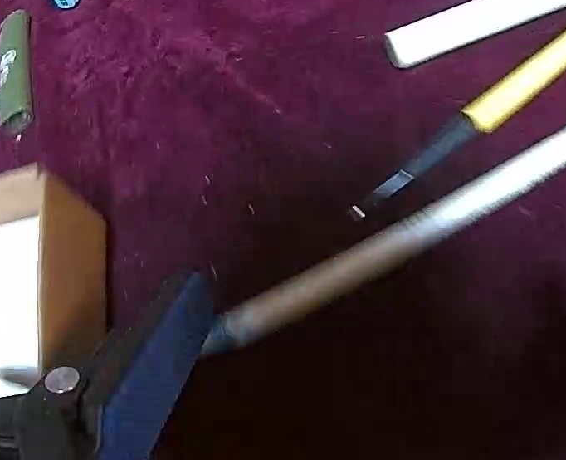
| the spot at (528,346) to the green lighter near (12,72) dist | 24.5 centimeters |
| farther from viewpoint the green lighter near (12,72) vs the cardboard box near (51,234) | the green lighter |
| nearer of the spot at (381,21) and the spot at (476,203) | the spot at (476,203) |
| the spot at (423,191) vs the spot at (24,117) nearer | the spot at (423,191) |
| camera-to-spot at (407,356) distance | 13.6 centimeters |
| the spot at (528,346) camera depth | 12.7 centimeters |
